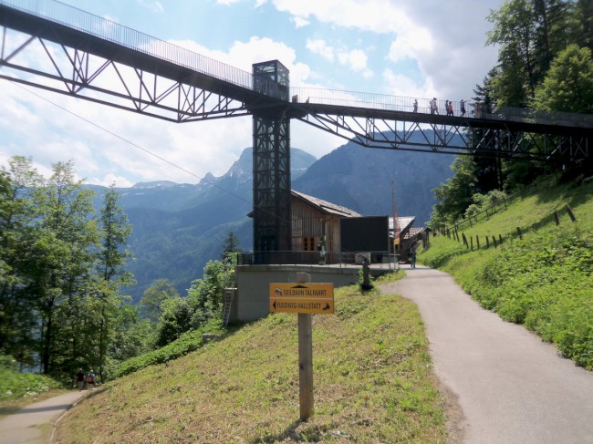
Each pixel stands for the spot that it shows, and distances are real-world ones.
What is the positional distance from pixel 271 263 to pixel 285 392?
16044 millimetres

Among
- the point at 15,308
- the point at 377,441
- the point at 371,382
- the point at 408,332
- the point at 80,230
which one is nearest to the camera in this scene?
the point at 377,441

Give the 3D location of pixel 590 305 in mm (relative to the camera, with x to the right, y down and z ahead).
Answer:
(6621, 1889, 8602)

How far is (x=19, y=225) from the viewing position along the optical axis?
23.0 m

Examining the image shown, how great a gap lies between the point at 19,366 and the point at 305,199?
2061 centimetres

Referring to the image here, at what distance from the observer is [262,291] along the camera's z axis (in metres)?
24.7

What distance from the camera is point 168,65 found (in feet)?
71.0

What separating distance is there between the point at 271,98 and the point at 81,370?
20.9 metres

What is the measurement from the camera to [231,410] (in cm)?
848

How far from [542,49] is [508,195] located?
16494mm

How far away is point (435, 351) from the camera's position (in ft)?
28.8

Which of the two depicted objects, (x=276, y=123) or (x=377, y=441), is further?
(x=276, y=123)

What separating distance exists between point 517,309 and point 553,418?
602 cm

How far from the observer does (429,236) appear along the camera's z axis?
47469 mm

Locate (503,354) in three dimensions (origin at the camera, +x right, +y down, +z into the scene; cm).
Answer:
(451, 288, 834)

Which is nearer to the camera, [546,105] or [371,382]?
[371,382]

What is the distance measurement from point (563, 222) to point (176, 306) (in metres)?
32.3

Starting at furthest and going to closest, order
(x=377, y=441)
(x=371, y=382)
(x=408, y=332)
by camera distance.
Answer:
(x=408, y=332)
(x=371, y=382)
(x=377, y=441)

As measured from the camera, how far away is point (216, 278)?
41.7 m

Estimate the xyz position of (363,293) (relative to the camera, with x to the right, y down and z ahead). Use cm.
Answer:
(309, 328, 1762)

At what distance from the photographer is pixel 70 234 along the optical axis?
27.6 meters

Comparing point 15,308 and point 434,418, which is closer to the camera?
point 434,418

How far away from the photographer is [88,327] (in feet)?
84.6
